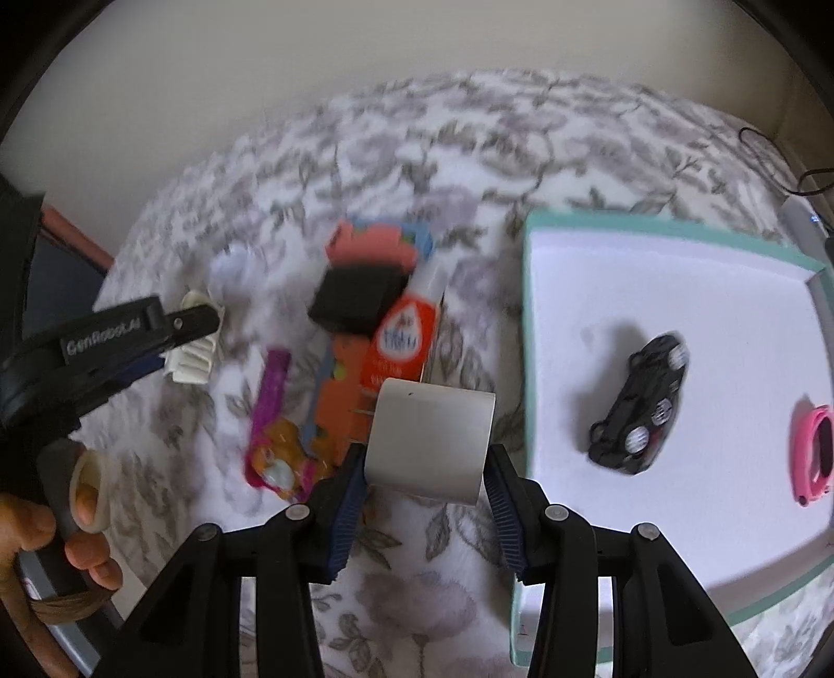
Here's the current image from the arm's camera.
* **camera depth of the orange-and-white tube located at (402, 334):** 0.152 metres
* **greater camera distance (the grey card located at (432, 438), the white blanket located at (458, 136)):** the white blanket
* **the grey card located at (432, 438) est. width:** 0.041 metres
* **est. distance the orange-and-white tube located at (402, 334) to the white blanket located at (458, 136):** 0.219 metres
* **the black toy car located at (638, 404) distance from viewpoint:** 0.117 metres
